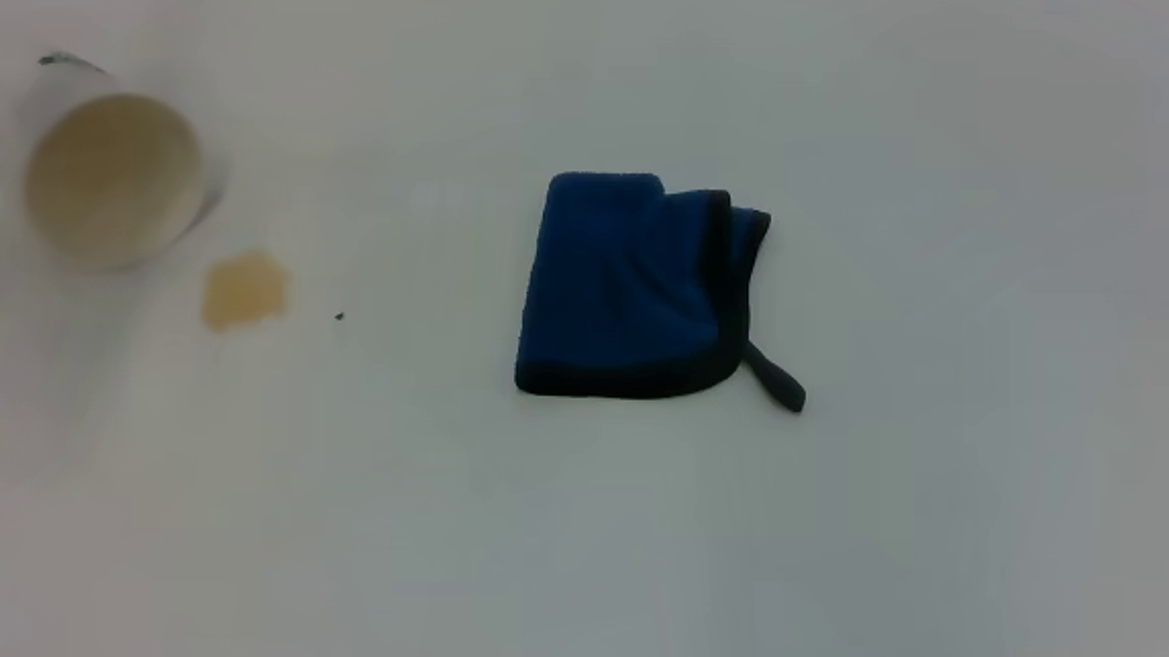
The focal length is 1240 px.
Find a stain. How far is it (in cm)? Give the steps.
Location: (247, 286)
Edges: (204, 301), (288, 276)
Size in pixels = sqrt((288 - 204)^2 + (301 - 276)^2) = 88 px
Actual size: about 4.1 cm
Depth = focal length * actual size / size in pixels = 1240 * 4.1 / 88 = 57.8 cm
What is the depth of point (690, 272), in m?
0.579
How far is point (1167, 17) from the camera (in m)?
0.681
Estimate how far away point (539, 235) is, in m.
0.598
